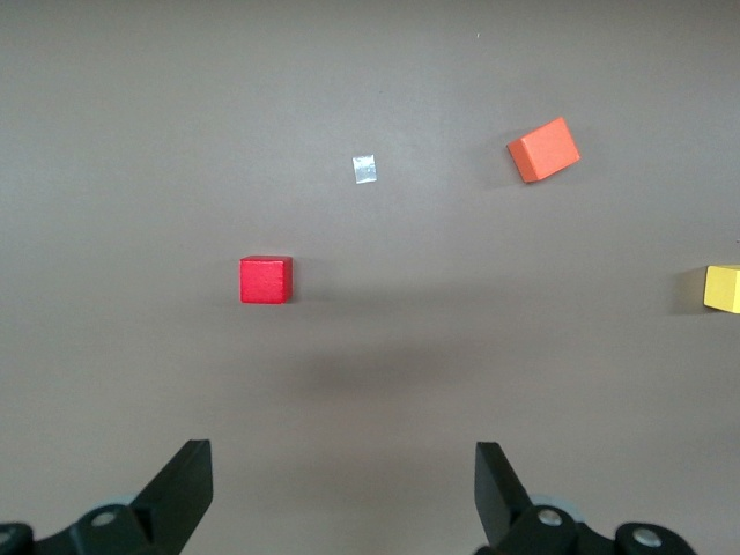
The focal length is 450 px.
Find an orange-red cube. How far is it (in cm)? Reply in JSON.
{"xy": [546, 150], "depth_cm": 46.2}
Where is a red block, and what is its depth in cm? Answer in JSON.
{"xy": [266, 276], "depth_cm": 47.8}
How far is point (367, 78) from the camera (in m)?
0.499
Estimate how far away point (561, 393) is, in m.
0.559
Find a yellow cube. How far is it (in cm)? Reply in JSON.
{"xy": [723, 278], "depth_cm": 51.3}
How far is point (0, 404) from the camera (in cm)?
55.7
